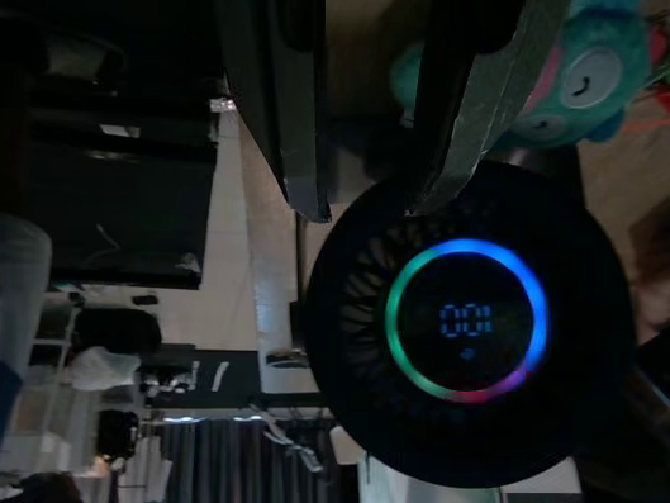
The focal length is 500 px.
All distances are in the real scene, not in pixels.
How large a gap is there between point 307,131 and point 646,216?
37.1 cm

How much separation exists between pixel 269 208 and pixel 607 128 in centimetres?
19.7

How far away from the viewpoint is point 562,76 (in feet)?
0.613

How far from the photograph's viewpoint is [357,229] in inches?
5.55

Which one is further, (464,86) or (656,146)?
(656,146)

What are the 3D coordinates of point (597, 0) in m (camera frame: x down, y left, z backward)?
(-0.087, -0.091, -0.182)

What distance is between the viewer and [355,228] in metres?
0.141

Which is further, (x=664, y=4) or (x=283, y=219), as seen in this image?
(x=283, y=219)

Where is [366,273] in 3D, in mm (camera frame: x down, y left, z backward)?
(6, -9, -142)

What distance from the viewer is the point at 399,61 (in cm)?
19.7

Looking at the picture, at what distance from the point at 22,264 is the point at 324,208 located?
0.875 metres

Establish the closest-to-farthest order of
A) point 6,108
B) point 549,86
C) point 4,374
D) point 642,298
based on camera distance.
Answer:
point 549,86
point 642,298
point 4,374
point 6,108

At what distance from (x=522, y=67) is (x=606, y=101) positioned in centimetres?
15.8

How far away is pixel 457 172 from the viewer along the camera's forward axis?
0.289 ft

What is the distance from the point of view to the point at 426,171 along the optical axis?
0.301 ft

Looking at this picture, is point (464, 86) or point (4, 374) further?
point (4, 374)

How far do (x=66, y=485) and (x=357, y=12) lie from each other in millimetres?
831

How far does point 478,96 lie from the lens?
73 millimetres

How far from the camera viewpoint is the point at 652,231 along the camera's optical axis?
394mm

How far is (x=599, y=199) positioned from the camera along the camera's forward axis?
13.55 inches

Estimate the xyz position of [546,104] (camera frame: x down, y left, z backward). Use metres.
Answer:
(-0.056, -0.081, -0.198)

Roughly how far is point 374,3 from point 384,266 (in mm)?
108

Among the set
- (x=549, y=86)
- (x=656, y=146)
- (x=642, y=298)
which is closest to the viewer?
(x=549, y=86)
